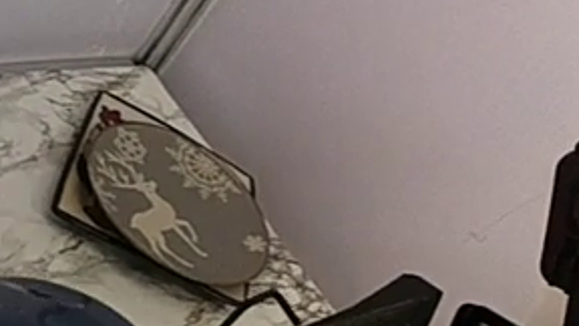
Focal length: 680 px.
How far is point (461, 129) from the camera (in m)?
0.671
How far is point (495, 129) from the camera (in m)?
0.647
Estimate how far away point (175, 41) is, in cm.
87.8
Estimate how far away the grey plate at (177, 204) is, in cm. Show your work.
Real size ≈ 21.1 cm
Edge pixels: (95, 140), (262, 266)
Size in the image = sqrt((262 - 95)^2 + (266 - 140)^2) = 209 px
Distance = focal length * real size / size in the image = 680 * 21.1 / 209 = 68.7 cm
